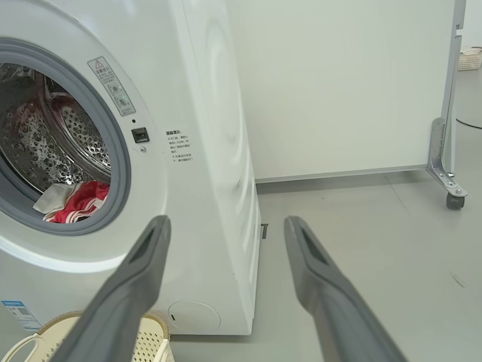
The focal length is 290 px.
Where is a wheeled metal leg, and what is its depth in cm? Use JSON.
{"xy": [456, 194], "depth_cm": 82.7}
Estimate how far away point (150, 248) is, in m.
0.091
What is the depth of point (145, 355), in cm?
60.5
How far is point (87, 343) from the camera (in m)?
0.062
